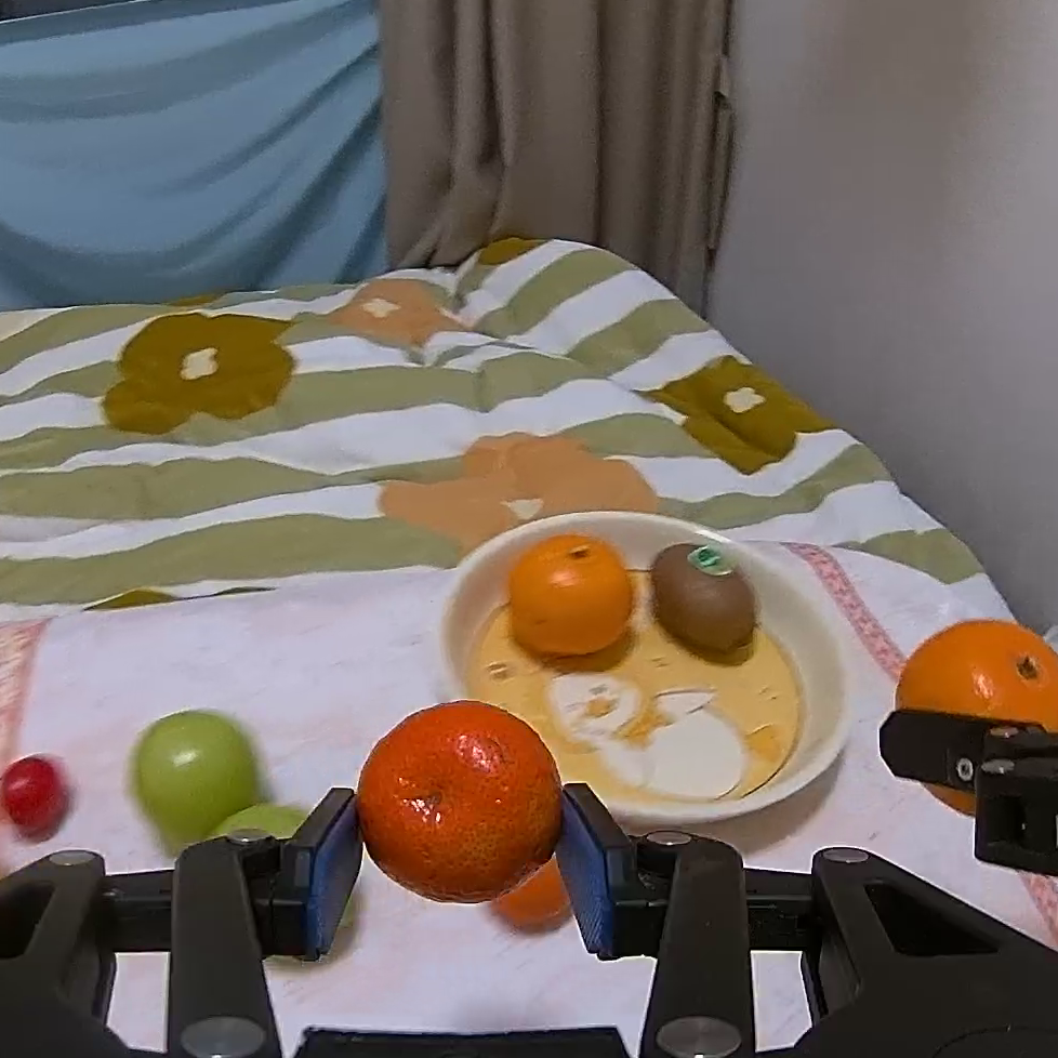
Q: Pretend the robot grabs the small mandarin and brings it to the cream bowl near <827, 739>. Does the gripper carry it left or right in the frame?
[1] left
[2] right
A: 2
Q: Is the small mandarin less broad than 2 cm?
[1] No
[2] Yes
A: 1
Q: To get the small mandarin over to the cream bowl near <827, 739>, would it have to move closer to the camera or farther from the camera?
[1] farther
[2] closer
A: 1
